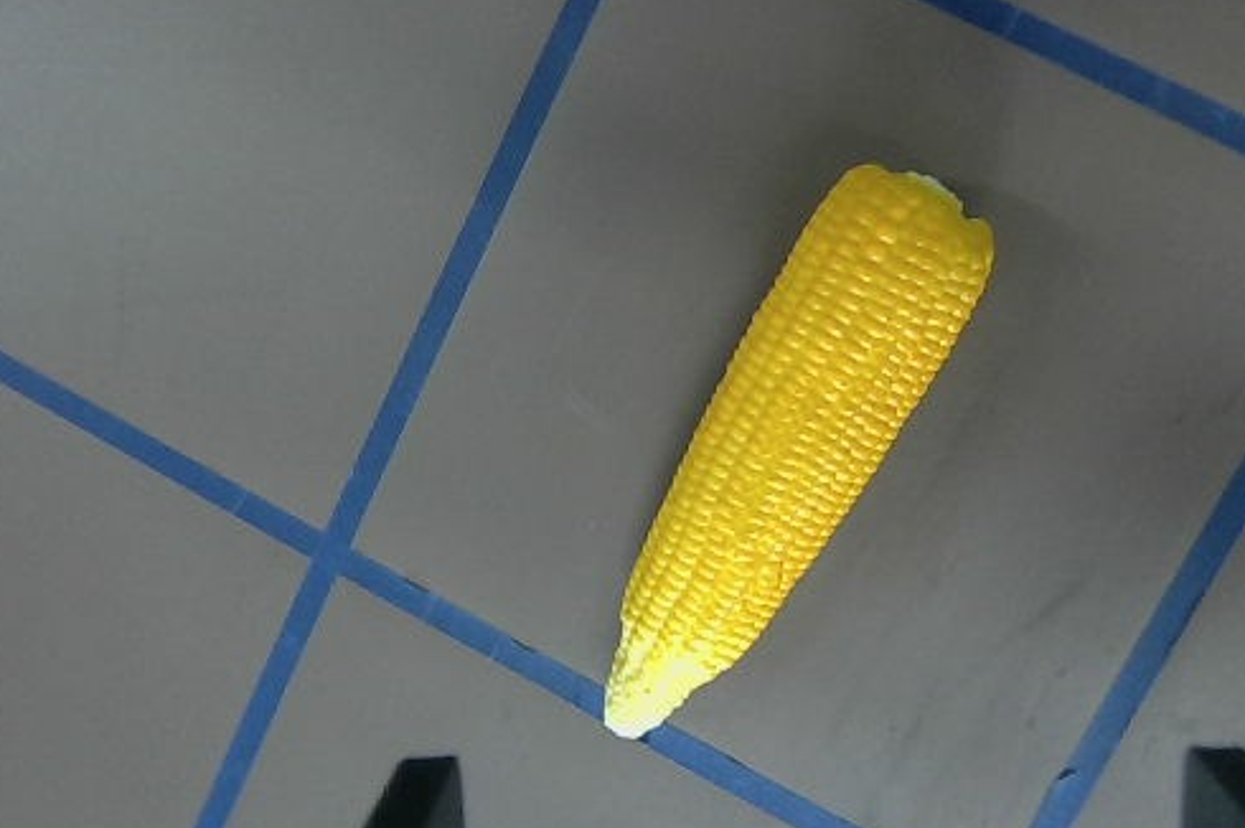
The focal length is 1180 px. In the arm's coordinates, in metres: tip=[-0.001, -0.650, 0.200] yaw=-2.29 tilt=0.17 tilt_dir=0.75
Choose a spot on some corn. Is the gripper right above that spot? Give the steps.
Corn: pixel (870, 303)
Going straight down, the gripper lands at: (869, 489)
Error right in the image ≈ 0.002 m
Error up in the image ≈ 0.058 m
Image right, in the arm's axes = (cos(yaw), sin(yaw)) = (cos(-2.29), sin(-2.29)) = (-0.659, -0.752)
Image up, in the arm's axes = (-sin(yaw), cos(yaw)) = (0.752, -0.659)
Move = error right · image right + error up · image up = 0.002 · (-0.659, -0.752) + 0.058 · (0.752, -0.659) = (0.042, -0.040) m
Goal = tip + move = (-0.001, -0.650) + (0.042, -0.040) = (0.041, -0.690) m
Length of the move = √(0.042² + (-0.040)²) = 0.058 m
Lined up (within 0.02 m)? 0.058 ≥ 0.02, so no
